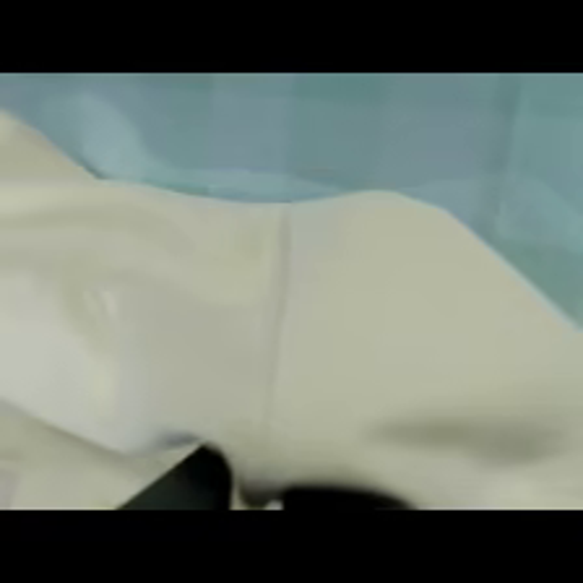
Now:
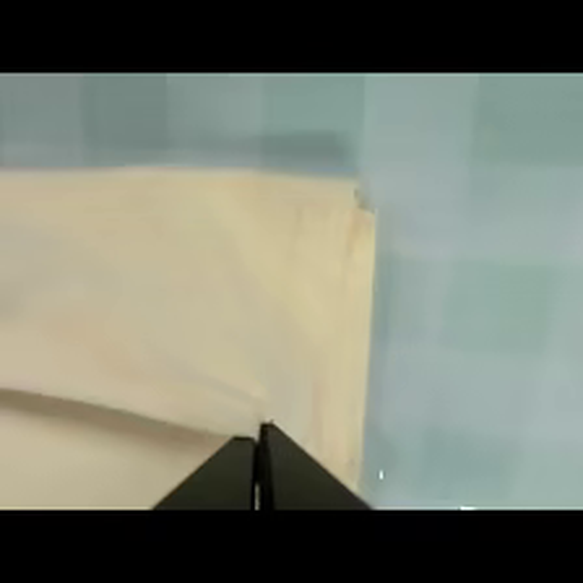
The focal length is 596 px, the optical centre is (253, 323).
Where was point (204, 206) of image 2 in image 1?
out of view
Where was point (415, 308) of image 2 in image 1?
out of view
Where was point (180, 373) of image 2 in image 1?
out of view
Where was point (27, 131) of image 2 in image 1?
out of view
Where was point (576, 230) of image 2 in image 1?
out of view
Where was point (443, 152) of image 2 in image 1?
out of view
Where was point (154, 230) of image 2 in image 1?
out of view
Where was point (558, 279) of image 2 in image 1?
out of view
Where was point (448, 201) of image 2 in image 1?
out of view
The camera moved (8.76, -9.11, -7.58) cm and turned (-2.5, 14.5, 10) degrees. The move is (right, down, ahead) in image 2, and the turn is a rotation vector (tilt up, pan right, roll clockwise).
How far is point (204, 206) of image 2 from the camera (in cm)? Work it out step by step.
In image 1: out of view, so can't triangulate
Estimated depth: about 26.5 cm
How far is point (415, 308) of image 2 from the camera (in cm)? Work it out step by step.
In image 1: out of view, so can't triangulate
Estimated depth: about 26.7 cm
